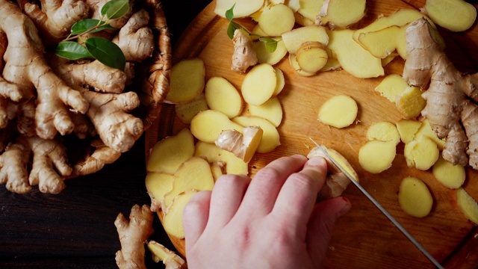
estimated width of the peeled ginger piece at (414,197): 2.4 cm
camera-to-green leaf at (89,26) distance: 41.4 cm
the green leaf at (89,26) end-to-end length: 2.8 cm
